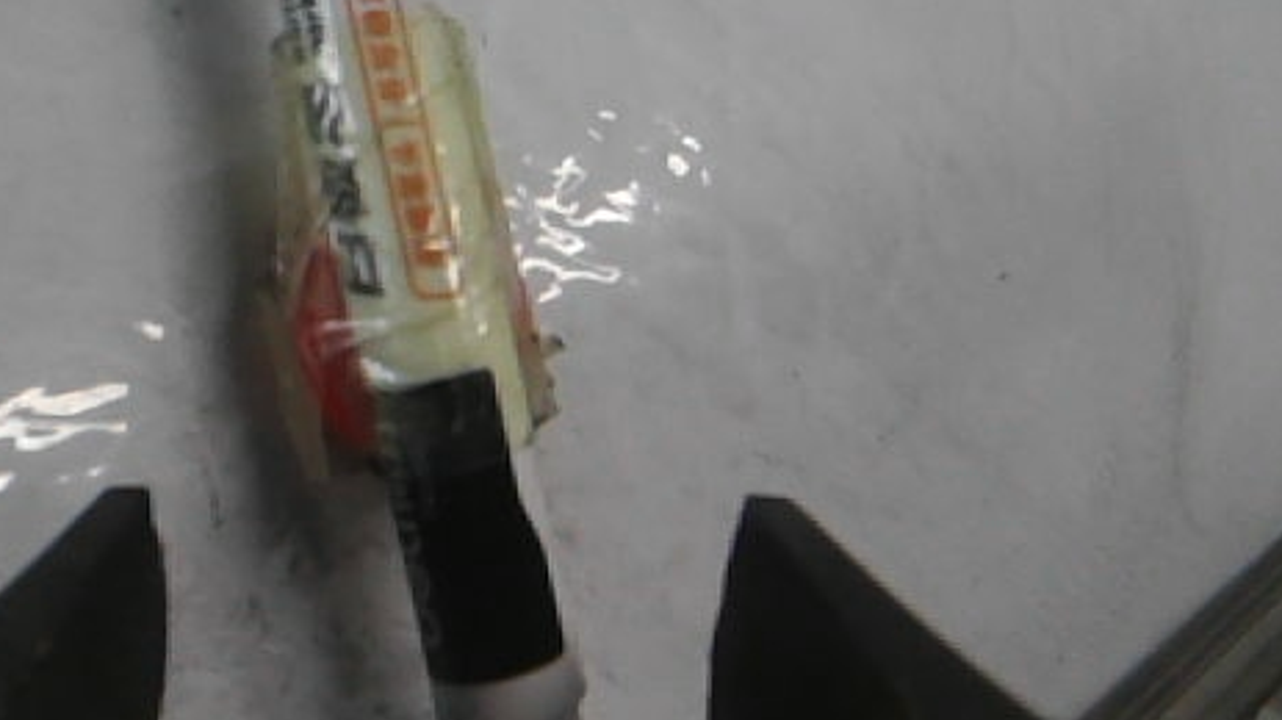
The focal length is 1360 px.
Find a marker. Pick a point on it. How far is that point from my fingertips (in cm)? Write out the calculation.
Where the fingertips would meet: pixel (448, 587), depth ≈ 11.6 cm
Marker: pixel (405, 303), depth ≈ 12.5 cm
Forward = object depth - fingertip depth = 12.5 - 11.6 = 0.9 cm
Right of the fingertips ≈ -0.4 cm
Down from the fingertips ≈ -2.3 cm
Distance = sqrt(forward^2 + right^2 + down^2) = sqrt(0.9^2 + (-0.4)^2 + (-2.3)^2) = 2.5 cm
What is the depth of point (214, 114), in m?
0.138
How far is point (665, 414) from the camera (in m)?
0.169
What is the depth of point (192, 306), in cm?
13.4
